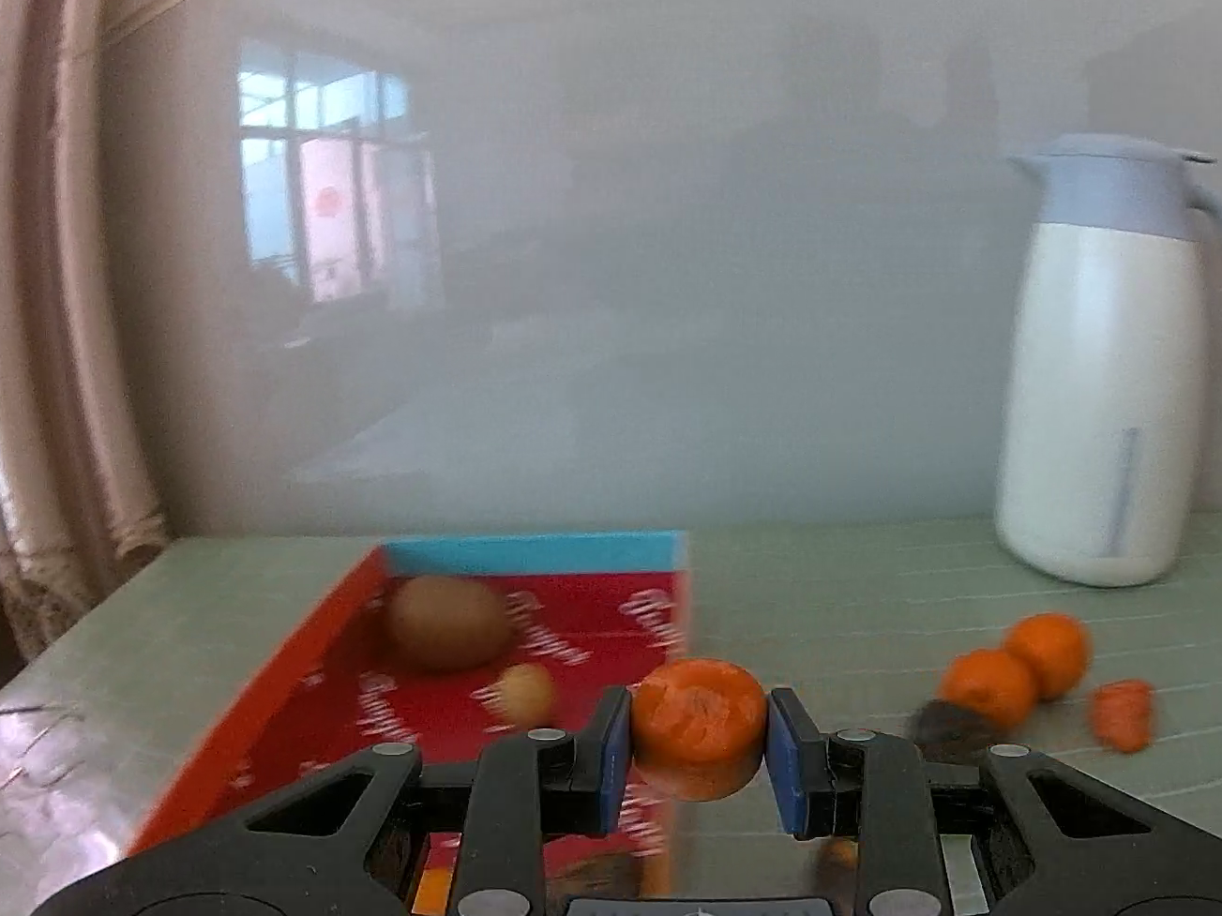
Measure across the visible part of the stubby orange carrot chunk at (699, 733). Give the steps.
Actual span ≈ 2.8 cm
Edge pixels: (699, 659), (699, 802)
Apparent span = 802 - 659 = 143 px
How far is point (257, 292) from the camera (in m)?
0.475
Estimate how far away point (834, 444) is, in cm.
48.8
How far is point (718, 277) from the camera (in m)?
0.449
